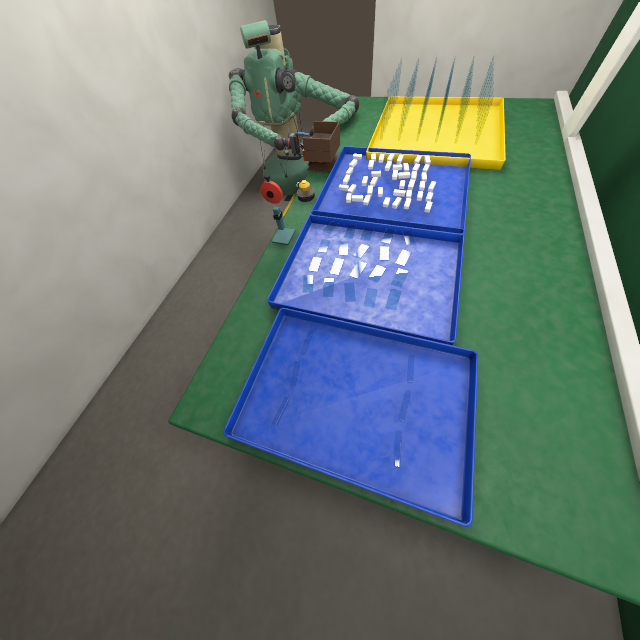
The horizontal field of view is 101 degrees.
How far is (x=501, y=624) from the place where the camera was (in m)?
1.153

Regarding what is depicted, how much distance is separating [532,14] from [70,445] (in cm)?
499.2

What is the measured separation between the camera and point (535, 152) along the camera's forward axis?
1666 millimetres

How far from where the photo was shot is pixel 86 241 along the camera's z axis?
1656mm

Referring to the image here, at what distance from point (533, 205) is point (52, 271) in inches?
107.77

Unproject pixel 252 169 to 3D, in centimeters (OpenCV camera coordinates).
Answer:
(-80.1, -178.7, 312.1)

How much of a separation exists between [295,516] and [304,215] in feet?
5.590

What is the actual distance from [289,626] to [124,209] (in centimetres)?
258.1

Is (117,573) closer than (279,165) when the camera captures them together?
Yes

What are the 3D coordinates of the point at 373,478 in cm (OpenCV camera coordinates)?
(17.5, 51.9, 86.1)

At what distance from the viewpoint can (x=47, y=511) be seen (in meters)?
1.562

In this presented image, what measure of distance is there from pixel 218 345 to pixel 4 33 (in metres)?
1.694

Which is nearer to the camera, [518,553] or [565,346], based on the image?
[518,553]

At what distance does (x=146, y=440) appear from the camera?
1.712m

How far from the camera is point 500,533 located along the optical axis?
2.516 ft

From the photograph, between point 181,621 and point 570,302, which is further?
point 181,621

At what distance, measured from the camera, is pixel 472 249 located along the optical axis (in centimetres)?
131.8

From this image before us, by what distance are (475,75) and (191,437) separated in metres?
4.216

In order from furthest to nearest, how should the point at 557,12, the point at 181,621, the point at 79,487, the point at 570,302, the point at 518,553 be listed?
the point at 557,12
the point at 79,487
the point at 181,621
the point at 570,302
the point at 518,553

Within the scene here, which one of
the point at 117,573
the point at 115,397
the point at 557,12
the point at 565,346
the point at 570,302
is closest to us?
the point at 565,346

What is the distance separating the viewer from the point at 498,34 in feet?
8.030

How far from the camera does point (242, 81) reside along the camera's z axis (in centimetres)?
216.9

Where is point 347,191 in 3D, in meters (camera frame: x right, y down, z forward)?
(0.172, -0.806, 1.649)
